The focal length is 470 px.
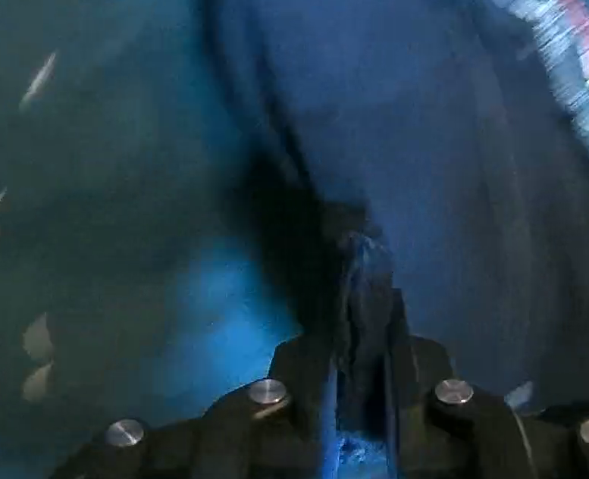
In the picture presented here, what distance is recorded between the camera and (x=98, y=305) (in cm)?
12.8

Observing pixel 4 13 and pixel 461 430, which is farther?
pixel 4 13

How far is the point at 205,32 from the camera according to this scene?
18.1 centimetres

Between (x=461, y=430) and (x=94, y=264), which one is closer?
(x=461, y=430)

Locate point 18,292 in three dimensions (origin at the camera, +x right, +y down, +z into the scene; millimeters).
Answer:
(-75, 16, 111)

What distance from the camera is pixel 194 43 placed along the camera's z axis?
175 millimetres

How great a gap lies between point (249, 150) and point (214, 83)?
3.0cm

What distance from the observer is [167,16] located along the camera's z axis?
16.9 centimetres

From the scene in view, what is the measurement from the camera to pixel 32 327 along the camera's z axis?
11.2 centimetres

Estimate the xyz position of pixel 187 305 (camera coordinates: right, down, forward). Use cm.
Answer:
(-3.4, 2.1, 14.6)

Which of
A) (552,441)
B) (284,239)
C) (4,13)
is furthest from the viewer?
(284,239)

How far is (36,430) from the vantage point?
10.5cm

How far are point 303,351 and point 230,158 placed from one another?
0.092 m

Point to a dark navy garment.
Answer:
[409, 73]

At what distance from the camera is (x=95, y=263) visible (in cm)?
13.0

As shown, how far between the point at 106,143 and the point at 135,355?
2.57 inches

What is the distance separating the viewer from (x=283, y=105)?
19.2cm

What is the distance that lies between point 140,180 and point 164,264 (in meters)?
0.028
